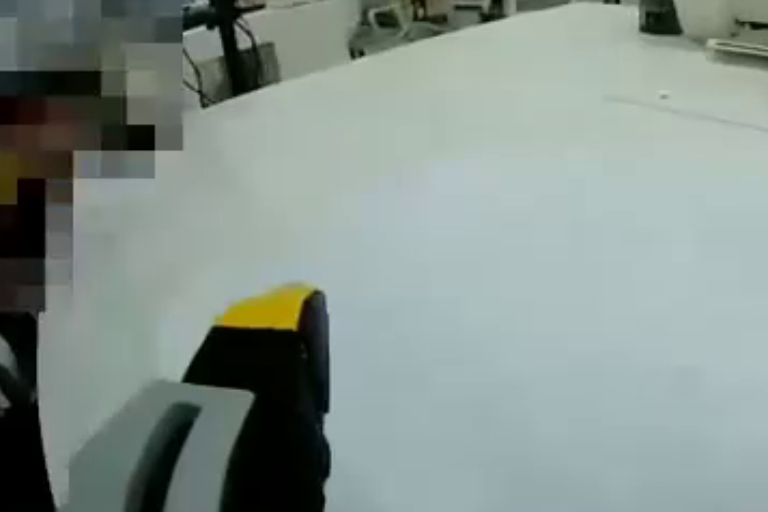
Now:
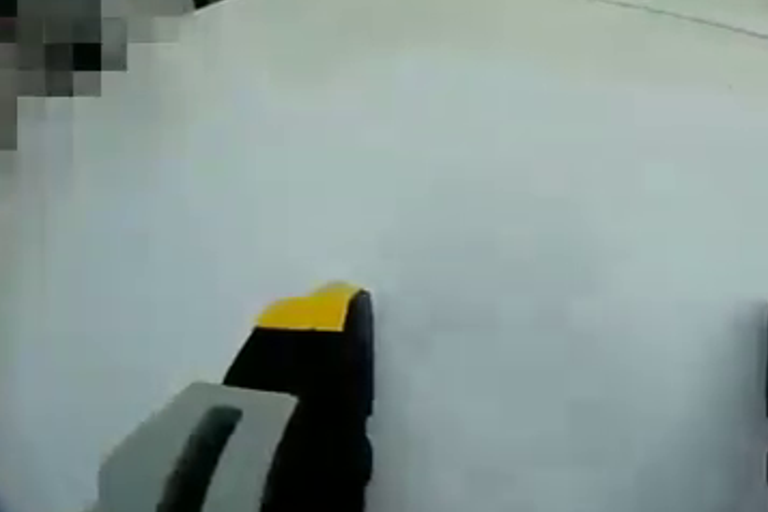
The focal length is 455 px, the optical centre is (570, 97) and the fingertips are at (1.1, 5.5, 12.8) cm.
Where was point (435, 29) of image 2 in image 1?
[467, 133]
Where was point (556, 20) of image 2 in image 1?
[576, 124]
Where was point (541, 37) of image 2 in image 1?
[564, 142]
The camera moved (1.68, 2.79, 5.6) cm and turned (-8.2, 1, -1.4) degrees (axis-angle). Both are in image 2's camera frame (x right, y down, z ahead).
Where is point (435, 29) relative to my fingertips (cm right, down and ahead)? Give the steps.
Match in image 1: (467, 133)
Lens distortion: too large to triangulate
Depth ≈ 34.2 cm
Right of the camera ≈ -10.5 cm
Down from the camera ≈ -5.3 cm
Offset = (right, down, depth) − fingertips = (-10.5, -5.3, 34.2) − (1.1, 5.5, 12.8) = (-11.6, -10.8, 21.4) cm
Between the fingers? no
